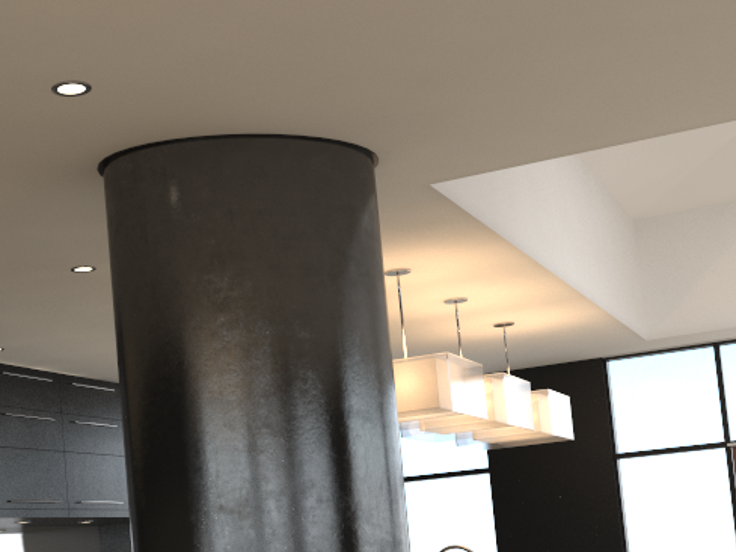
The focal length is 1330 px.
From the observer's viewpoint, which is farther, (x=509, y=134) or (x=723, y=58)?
(x=509, y=134)

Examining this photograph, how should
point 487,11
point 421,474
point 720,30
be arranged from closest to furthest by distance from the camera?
point 487,11 → point 720,30 → point 421,474

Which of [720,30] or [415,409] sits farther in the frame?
[415,409]

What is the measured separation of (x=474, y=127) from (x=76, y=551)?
5.78m

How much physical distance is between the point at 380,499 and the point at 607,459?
582 cm

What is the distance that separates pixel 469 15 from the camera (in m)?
3.36

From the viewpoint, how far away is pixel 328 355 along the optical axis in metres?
3.98

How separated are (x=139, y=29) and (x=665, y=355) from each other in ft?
23.1

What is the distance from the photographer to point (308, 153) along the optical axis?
4.10 m

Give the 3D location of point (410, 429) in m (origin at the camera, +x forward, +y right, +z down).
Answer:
(6.26, 0.20, 0.72)

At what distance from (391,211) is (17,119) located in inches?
69.8

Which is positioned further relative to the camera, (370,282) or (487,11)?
(370,282)

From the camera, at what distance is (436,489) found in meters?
10.0

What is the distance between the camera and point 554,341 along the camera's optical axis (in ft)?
28.6

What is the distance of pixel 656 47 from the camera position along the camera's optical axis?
373cm

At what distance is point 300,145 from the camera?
4094 millimetres

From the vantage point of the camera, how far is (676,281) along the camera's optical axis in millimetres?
9085

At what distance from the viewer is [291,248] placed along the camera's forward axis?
4.00 m

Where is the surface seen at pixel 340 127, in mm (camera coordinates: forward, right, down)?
(4062, -87, -436)

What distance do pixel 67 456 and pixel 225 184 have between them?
431 cm

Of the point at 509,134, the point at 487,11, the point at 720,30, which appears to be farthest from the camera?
the point at 509,134

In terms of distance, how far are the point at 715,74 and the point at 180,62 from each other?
1.56 m

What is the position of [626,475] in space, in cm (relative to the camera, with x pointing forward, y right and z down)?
(958, 183, 142)
